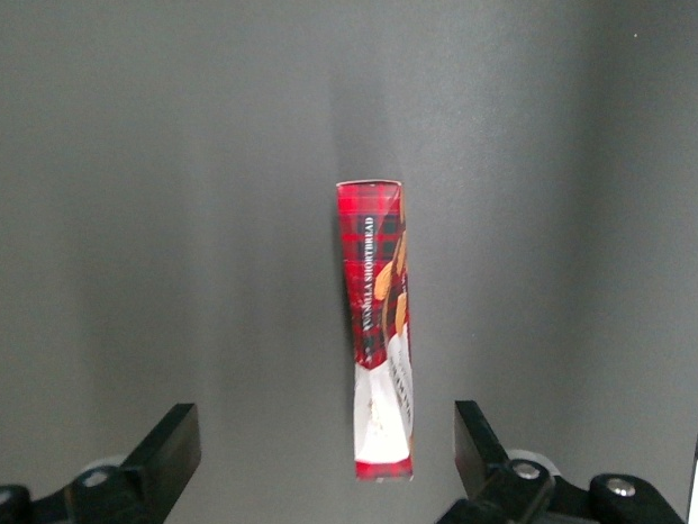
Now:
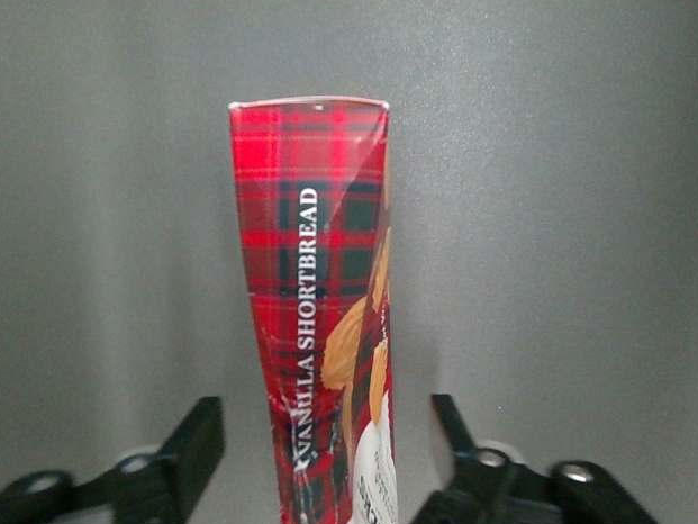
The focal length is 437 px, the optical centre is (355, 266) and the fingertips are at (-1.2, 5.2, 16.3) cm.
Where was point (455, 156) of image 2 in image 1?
[444, 190]
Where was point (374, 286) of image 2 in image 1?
[398, 260]
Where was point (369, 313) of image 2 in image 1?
[395, 271]
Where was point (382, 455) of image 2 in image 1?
[403, 355]
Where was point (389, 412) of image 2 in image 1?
[407, 335]
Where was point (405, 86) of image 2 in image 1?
[414, 151]
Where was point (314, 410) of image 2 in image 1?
[371, 306]
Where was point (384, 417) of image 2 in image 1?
[405, 336]
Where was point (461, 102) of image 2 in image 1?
[446, 159]
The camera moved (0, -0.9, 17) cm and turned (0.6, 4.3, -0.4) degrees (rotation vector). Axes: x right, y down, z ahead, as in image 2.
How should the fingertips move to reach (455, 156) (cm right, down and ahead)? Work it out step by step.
In image 1: (444, 190)
Lens distortion: small
Corrected for the turn = (444, 190) rotated by (-0.6, -4.3, 0.4) degrees = (411, 196)
Shift in x = 411 - 455 = -44 px
Pixels from centre = 411 - 355 = 56 px
Depth = (focal length * move right - pixels from centre * move ahead) / shift = (437 * 0 - 56 * 17) / (-44) = (0 - 952) / (-44) = -952 / (-44) = 21.6 cm
Right of the camera = (x - centre x) * depth / focal length = (455 - 355) * 21.6 / 437 = 4.9 cm
Down from the camera = (y - centre y) * depth / focal length = (156 - 266) * 21.6 / 437 = -5.4 cm
Offset = (right, down, depth) - fingertips = (4.9, -5.4, 21.6) - (-1.2, 5.2, 16.3) = (6.1, -10.6, 5.3) cm
Between the fingers? no
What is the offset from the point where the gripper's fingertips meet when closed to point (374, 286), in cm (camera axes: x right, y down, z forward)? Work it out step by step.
In image 1: (398, 260)
Lens distortion: small
Corrected for the turn = (398, 260) rotated by (-0.6, -4.3, 0.4) degrees = (365, 265)
Shift in y = 265 - 286 = -21 px
Pixels from centre = 265 - 266 = -1 px
Depth = (focal length * move down - pixels from centre * move ahead) / shift = (437 * (-0.9) - (-1) * 17) / (-21) = (-393.3 - (-17)) / (-21) = -376.3 / (-21) = 17.9 cm
Right of the camera = (x - centre x) * depth / focal length = (374 - 355) * 17.9 / 437 = 0.8 cm
Down from the camera = (y - centre y) * depth / focal length = (286 - 266) * 17.9 / 437 = 0.8 cm
Offset = (right, down, depth) - fingertips = (0.8, 0.8, 17.9) - (-1.2, 5.2, 16.3) = (2.0, -4.4, 1.6) cm
Between the fingers? no
